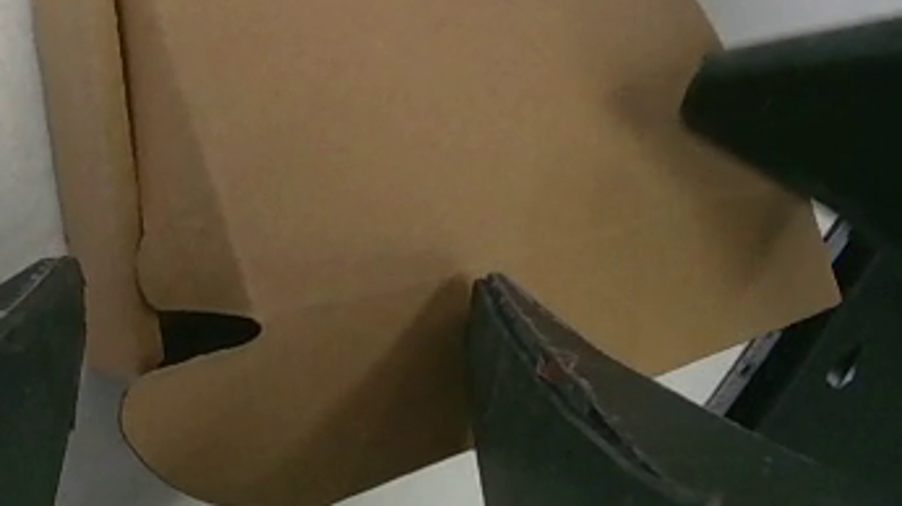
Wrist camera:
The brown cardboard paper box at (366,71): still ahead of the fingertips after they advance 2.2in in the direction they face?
No

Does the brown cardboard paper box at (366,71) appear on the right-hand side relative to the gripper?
Yes

